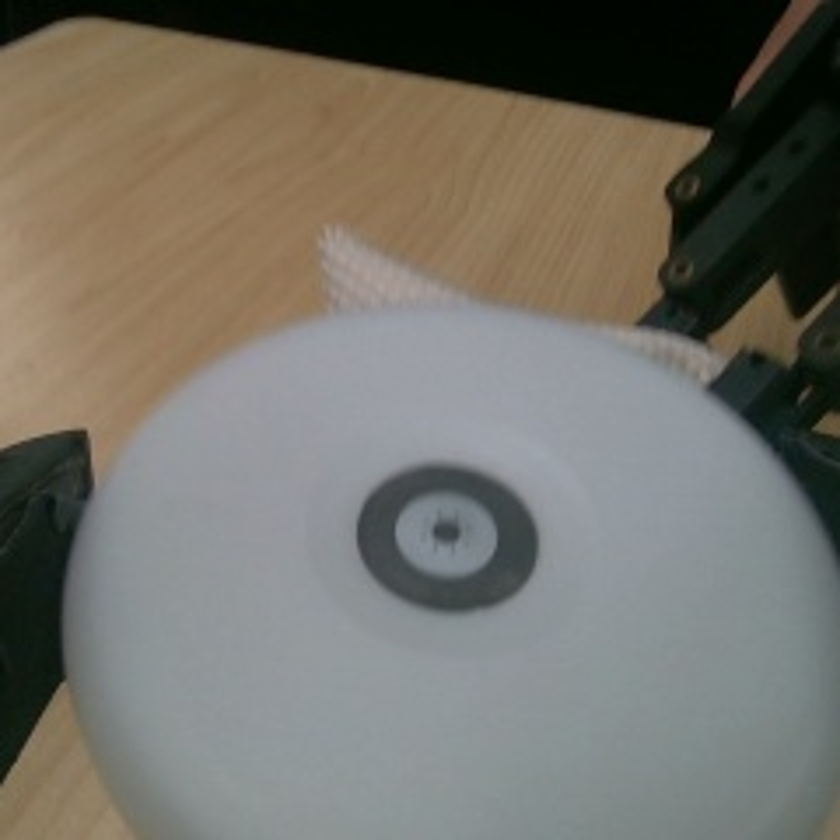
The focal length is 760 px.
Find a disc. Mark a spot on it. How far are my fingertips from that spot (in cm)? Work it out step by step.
Where the fingertips would meet: pixel (411, 470), depth ≈ 11.4 cm
Disc: pixel (456, 607), depth ≈ 6.7 cm
Forward = object depth - fingertip depth = 6.7 - 11.4 = -4.7 cm
Right of the fingertips ≈ 0.0 cm
Down from the fingertips ≈ 0.9 cm
Distance = √(forward² + right² + down²) = √((-4.7)² + 0.0² + 0.9²) = 4.8 cm
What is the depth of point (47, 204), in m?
0.365
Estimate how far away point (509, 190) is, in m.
0.369
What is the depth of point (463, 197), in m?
0.365
